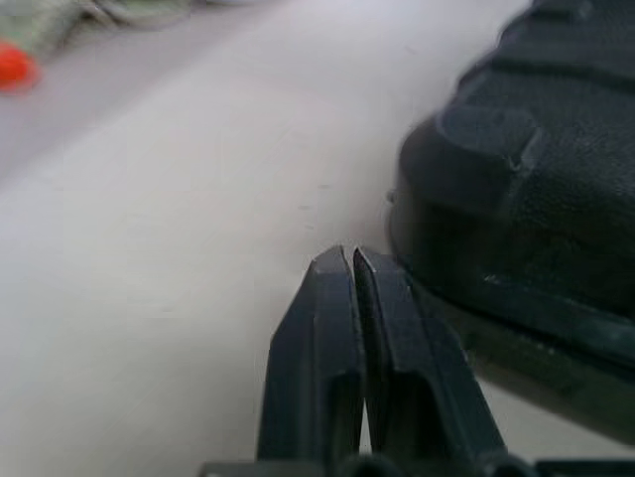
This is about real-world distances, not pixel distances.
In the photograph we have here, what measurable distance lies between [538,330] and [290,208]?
87 mm

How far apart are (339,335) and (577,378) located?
0.071 metres

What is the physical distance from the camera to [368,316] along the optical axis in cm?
6.9

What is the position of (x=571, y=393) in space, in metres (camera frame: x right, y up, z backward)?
(0.065, -0.040, -0.100)

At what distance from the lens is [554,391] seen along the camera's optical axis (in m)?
0.102

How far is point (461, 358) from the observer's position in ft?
0.204

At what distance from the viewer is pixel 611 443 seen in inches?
3.76

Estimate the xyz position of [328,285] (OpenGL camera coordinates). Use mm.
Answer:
(2, -9, -75)

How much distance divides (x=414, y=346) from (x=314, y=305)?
0.019m

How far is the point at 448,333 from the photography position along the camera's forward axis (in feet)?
0.216

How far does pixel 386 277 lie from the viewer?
77 millimetres

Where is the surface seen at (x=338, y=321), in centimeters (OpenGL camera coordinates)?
(0.4, -1.4, -6.7)

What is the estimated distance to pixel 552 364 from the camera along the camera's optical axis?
9.7 cm

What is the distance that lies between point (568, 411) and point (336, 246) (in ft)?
0.246

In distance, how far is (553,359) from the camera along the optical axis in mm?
95

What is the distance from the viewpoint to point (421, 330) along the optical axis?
6.5 centimetres
